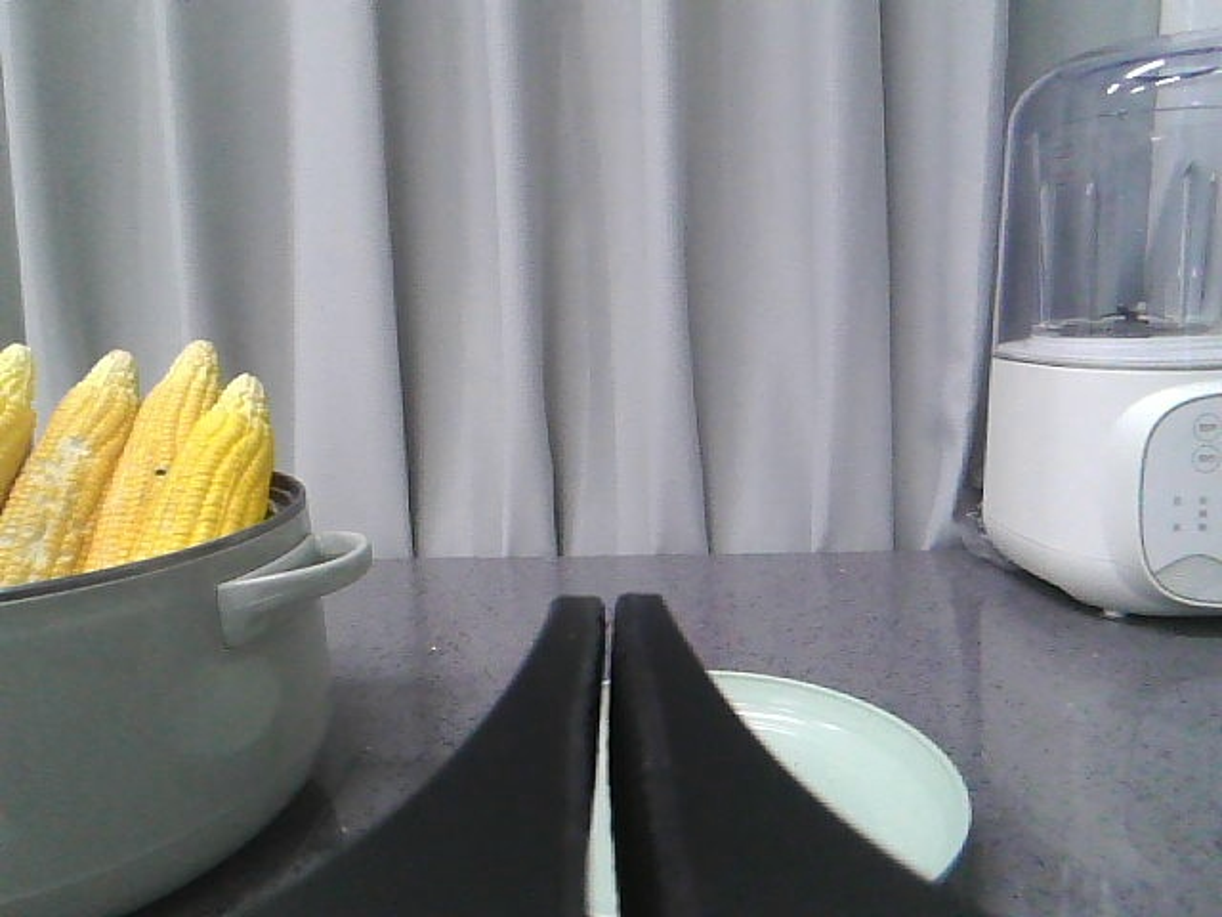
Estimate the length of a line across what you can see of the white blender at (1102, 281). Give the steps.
True size ≈ 36.0 cm
Opposite edges: (1102, 52), (1102, 608)
Size in pixels = 608 - 52 = 556 px
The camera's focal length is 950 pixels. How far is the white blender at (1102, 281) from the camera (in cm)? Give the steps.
Distance = focal length · true size / size in pixels = 950 · 36.0 / 556 = 61.5 cm
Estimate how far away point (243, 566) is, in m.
0.357
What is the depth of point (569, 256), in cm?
78.7
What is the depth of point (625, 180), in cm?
77.0
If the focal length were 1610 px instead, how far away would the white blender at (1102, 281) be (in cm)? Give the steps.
Distance = focal length · true size / size in pixels = 1610 · 36.0 / 556 = 104.2 cm
